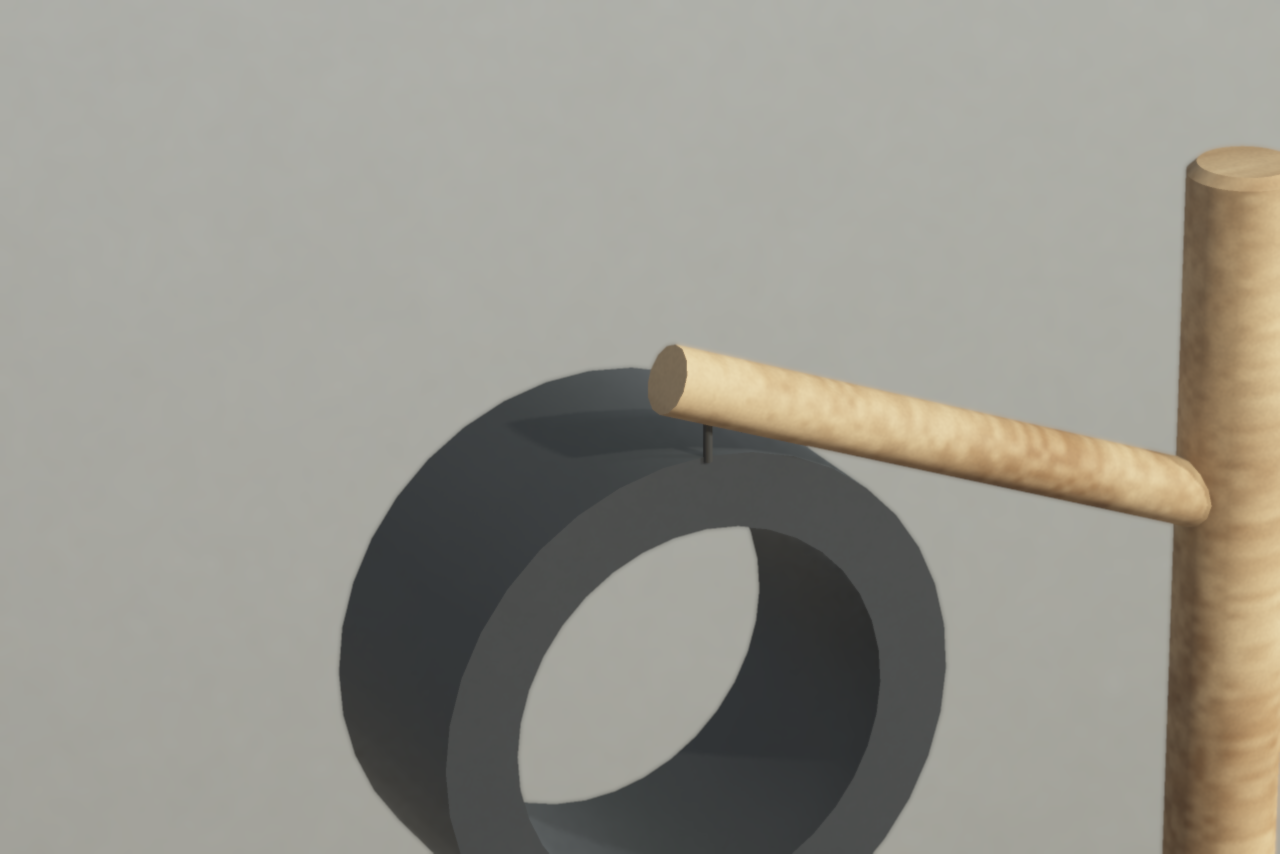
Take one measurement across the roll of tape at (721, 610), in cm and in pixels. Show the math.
Actual span ≈ 11.2 cm
Endpoints: (346, 610), (941, 610)
Span in the image = 941 - 346 = 595 px
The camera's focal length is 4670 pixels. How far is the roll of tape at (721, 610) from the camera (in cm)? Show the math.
Depth = focal length · actual span / span in the image = 4670 · 11.2 / 595 = 87.9 cm
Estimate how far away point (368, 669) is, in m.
0.870
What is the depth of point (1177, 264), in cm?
323.7
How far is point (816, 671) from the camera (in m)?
0.903
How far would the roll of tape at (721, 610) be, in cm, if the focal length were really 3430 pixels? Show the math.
Depth = focal length · actual span / span in the image = 3430 · 11.2 / 595 = 64.6 cm
